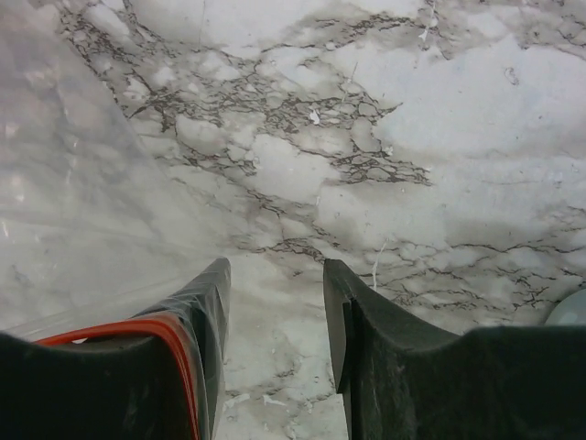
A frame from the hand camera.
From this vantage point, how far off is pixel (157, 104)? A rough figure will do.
Maybe 10 in.

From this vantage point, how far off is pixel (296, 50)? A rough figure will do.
Maybe 9 in.

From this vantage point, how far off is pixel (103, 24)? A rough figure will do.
Maybe 10 in.

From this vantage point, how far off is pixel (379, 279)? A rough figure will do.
Maybe 10 in.

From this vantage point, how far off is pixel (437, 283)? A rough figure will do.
Maybe 10 in.

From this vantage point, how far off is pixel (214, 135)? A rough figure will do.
Maybe 10 in.

